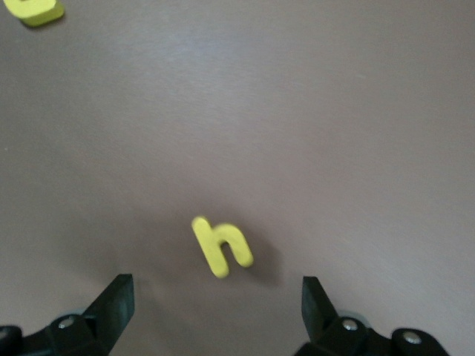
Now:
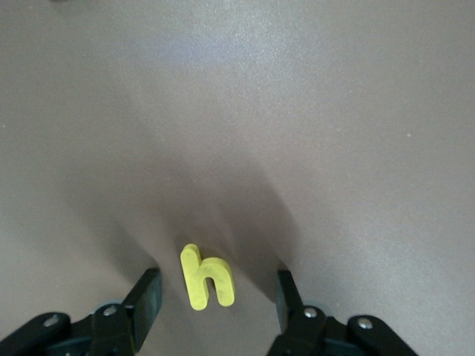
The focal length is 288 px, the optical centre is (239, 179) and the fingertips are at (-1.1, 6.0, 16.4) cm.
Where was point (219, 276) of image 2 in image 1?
[234, 238]
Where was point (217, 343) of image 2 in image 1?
[247, 311]
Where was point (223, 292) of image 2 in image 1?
[240, 252]
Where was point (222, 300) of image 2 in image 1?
[241, 261]
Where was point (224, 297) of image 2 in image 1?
[242, 256]
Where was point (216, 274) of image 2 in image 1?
[230, 237]
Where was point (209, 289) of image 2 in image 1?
[227, 254]
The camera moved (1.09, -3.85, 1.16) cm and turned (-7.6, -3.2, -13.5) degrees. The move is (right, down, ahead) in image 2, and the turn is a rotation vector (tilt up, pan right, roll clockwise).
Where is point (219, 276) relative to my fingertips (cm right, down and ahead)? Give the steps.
Match in image 1: (234, 238)
Lens distortion: small
With the camera's turn undone = (234, 238) rotated by (7.6, 3.2, 13.5) degrees = (241, 198)
Shift in y = 198 − 276 = -78 px
Pixels from centre = 198 − 179 = 19 px
Depth = (focal length × move down − pixels from centre × move ahead) ÷ shift = (288 × (-3.85) − 19 × 1.16) ÷ (-78) = (-1108.8 − 22.04) ÷ (-78) = -1130.84 ÷ (-78) = 14.5 cm
Right of the camera = (x − centre x) × depth ÷ focal length = (219 − 239) × 14.5 ÷ 288 = -1.0 cm
Down from the camera = (y − centre y) × depth ÷ focal length = (276 − 179) × 14.5 ÷ 288 = 4.9 cm
From the fingertips = (right, down, depth) − fingertips = (-1.0, 4.9, 14.5) − (-1.1, 6.0, 16.4) = (0.1, -1.1, -1.9) cm
Is that point where the fingertips would close? maybe
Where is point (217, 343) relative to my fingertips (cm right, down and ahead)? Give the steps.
Match in image 1: (247, 311)
Lens distortion: small
With the camera's turn undone = (247, 311) rotated by (7.6, 3.2, 13.5) degrees = (237, 268)
Shift in y = 268 − 343 = -75 px
Pixels from centre = 268 − 179 = 89 px
Depth = (focal length × move down − pixels from centre × move ahead) ÷ shift = (288 × (-3.85) − 89 × 1.16) ÷ (-75) = (-1108.8 − 103.24) ÷ (-75) = -1212.04 ÷ (-75) = 16.2 cm
Right of the camera = (x − centre x) × depth ÷ focal length = (217 − 239) × 16.2 ÷ 288 = -1.2 cm
Down from the camera = (y − centre y) × depth ÷ focal length = (343 − 179) × 16.2 ÷ 288 = 9.2 cm
From the fingertips = (right, down, depth) − fingertips = (-1.2, 9.2, 16.2) − (-1.1, 6.0, 16.4) = (-0.1, 3.2, -0.2) cm
Is that point where the fingertips would close? no
